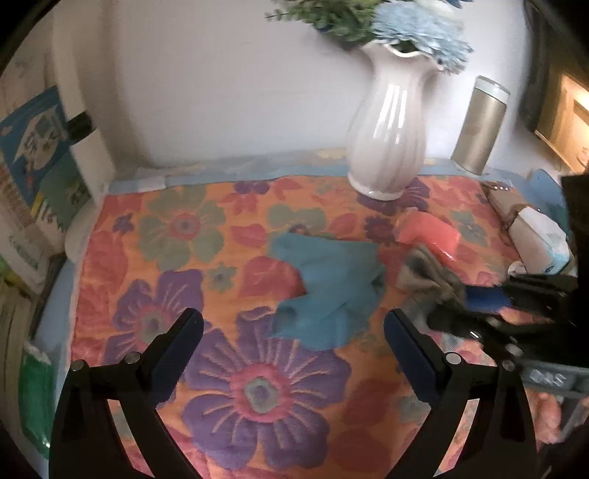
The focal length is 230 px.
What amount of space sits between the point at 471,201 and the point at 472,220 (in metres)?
0.05

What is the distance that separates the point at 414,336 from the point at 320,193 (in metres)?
0.19

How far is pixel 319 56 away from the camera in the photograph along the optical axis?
0.21 m

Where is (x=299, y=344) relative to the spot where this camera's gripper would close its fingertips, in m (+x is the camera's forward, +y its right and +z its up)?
(0.012, 0.005, -0.031)

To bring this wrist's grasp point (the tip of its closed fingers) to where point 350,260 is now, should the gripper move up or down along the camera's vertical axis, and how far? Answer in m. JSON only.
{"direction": "up", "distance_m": 0.024}

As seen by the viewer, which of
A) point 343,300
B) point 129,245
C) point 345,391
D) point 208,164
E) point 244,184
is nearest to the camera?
point 345,391

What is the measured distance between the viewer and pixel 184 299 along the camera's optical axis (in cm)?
16.0

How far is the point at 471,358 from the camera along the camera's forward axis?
12.7 cm

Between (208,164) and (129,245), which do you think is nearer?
(129,245)

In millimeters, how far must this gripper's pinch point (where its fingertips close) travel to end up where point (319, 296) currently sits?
31

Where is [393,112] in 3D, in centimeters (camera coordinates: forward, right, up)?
(16.9, 9.4, 12.4)

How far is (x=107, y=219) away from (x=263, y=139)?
0.742ft

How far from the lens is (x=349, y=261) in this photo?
0.18m

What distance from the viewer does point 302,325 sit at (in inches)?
5.74

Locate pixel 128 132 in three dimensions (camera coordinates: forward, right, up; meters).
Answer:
(0.228, -0.232, 0.161)

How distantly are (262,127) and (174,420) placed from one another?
1.082 ft

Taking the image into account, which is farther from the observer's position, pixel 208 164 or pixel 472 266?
pixel 208 164

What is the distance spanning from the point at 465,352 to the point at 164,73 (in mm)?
428

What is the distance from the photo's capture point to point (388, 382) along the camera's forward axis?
0.12 m

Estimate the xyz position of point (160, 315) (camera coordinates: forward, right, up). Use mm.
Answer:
(149, -102, -54)

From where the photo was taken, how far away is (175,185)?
23.1cm

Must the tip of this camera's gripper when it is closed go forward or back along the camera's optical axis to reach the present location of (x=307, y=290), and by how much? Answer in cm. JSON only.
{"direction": "forward", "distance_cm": 2.9}

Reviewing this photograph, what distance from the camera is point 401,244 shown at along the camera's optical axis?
0.20 meters

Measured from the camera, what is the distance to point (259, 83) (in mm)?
228

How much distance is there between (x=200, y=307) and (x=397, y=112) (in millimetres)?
238

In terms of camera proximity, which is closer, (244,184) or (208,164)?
(244,184)

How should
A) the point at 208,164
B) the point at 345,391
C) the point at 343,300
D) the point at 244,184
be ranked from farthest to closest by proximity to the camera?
the point at 208,164 → the point at 244,184 → the point at 343,300 → the point at 345,391
